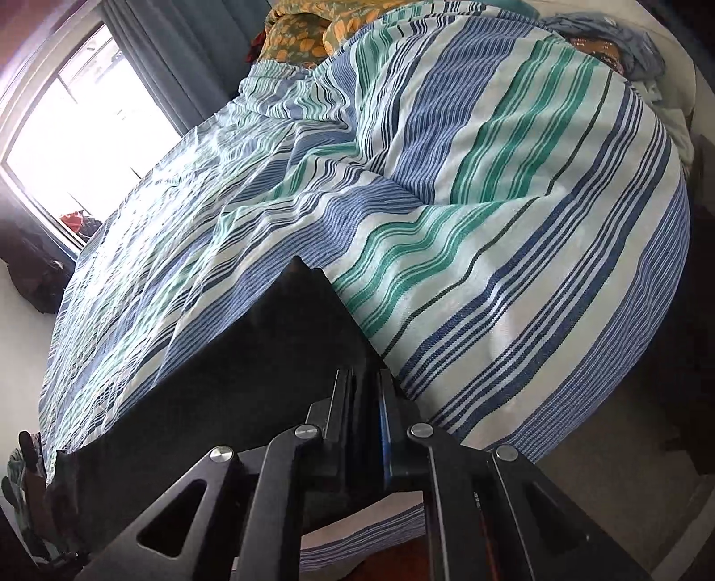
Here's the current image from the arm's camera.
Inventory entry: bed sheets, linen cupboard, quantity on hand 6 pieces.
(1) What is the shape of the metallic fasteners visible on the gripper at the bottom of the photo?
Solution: Round.
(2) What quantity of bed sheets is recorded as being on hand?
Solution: 6 pieces.
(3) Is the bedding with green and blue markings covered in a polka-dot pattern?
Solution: No, it has stripes.
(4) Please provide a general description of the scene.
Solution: The photo shows a bed with striped white, blue and green bedding, on which a black cloth lies near the edge. A bright window with a dark curtain is at the upper left, and other fabrics, including an orange patterned one, are at the far end of the bed. A black gripper extends into view from the bottom.
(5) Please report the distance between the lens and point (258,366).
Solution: Looks like 15.2 cm.
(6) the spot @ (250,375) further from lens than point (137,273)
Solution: Nope
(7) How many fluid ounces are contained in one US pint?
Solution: One US pint contains 16 US fluid ounces.
